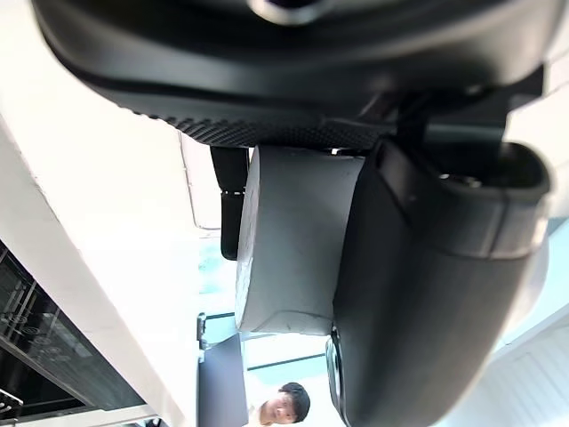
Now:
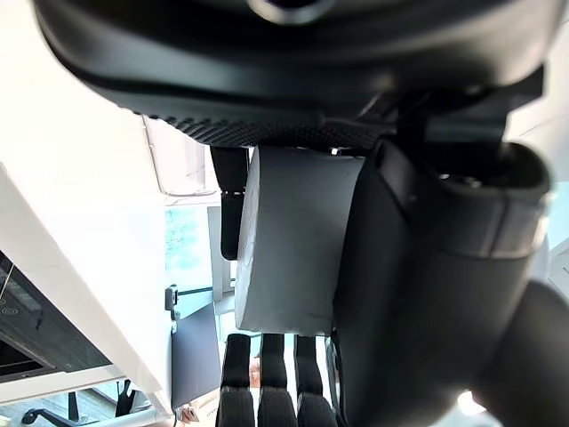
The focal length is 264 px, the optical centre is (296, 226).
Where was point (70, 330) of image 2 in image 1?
[111, 371]
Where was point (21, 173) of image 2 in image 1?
[86, 248]
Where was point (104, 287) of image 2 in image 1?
[146, 336]
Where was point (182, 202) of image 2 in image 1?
[214, 234]
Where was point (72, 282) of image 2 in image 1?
[120, 336]
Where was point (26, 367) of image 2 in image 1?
[68, 405]
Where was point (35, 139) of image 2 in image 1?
[97, 213]
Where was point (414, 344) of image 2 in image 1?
on the gripper
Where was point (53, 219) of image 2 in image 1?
[109, 282]
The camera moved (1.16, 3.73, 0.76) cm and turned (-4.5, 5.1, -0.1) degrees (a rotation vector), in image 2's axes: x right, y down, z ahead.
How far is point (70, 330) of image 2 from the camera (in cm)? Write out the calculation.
Same point in image 1: (111, 371)
Lens distortion: small
With the camera's turn undone = (111, 371) rotated by (4.5, -5.1, 0.1) degrees = (82, 354)
Parallax in y = 354 - 330 = 24 px
Pixels from centre = 354 - 226 = 128 px
Depth = (focal length · move down - pixels from centre · move ahead) / parallax = (264 · 3.73 - 128 · 0.76) / 24 = (984.72 - 97.28) / 24 = 887.44 / 24 = 37.0 cm
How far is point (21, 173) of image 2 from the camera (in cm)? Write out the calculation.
Same point in image 1: (86, 248)
Lens distortion: small
With the camera's turn undone = (86, 248) rotated by (4.5, -5.1, 0.1) degrees = (45, 228)
Parallax in y = 228 - 173 = 55 px
Pixels from centre = 228 - 226 = 2 px
Depth = (focal length · move down - pixels from centre · move ahead) / parallax = (264 · 3.73 - 2 · 0.76) / 55 = (984.72 - 1.52) / 55 = 983.2 / 55 = 17.9 cm
